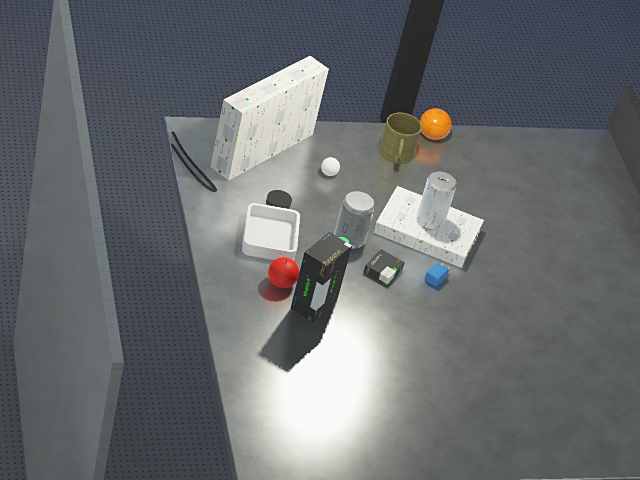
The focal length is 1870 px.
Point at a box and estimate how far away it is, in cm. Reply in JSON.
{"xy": [268, 117], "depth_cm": 420.9}
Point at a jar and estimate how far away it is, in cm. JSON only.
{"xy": [355, 218], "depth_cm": 407.9}
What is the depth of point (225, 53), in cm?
589.3
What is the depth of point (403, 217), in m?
4.21
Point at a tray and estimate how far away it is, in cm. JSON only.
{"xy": [270, 232], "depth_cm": 412.9}
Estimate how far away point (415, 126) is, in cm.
440.7
